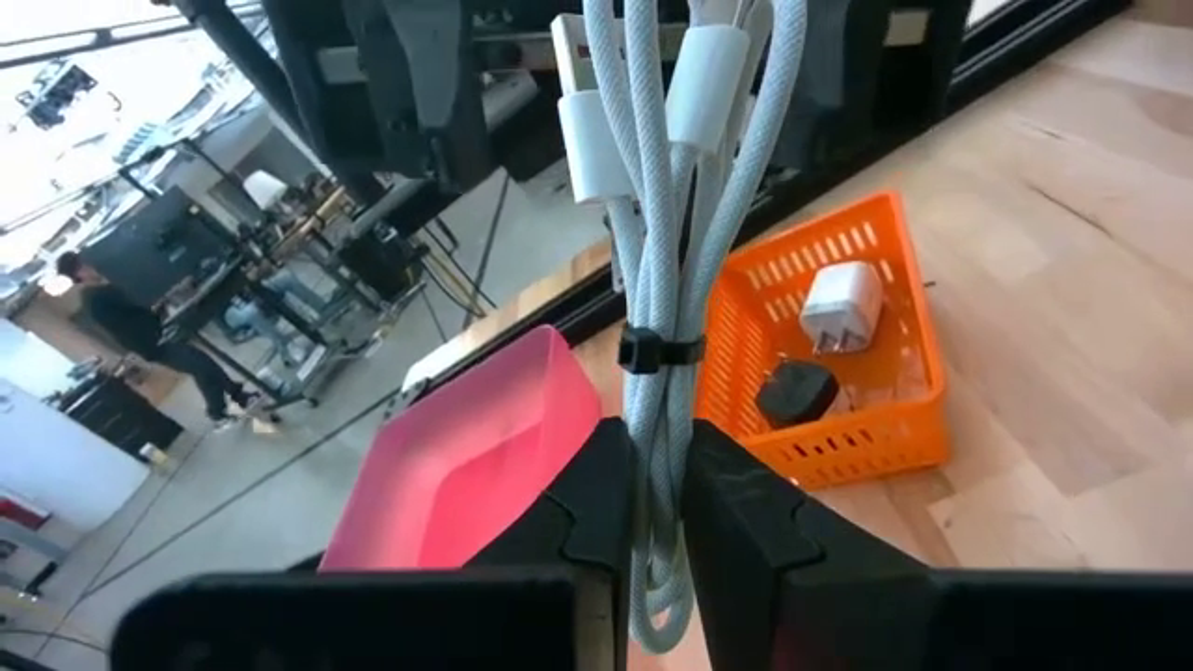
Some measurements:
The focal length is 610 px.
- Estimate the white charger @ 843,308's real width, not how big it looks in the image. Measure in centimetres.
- Approx. 4.0 centimetres
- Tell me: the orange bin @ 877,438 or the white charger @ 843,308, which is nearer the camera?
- The orange bin
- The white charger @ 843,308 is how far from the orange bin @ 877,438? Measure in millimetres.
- Approx. 87 millimetres
